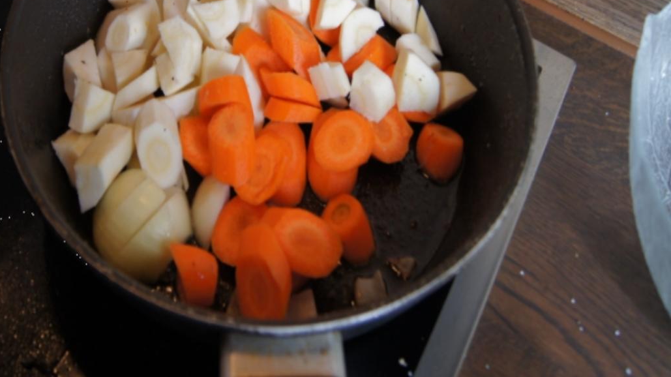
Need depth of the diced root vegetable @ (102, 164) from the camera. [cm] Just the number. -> 59.2
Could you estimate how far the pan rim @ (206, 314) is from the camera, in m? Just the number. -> 0.489
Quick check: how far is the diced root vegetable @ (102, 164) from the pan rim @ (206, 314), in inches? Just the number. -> 5.2
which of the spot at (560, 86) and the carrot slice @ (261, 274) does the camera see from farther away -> spot at (560, 86)
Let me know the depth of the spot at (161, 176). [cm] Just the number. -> 60.7
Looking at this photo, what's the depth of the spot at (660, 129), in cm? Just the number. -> 59.5
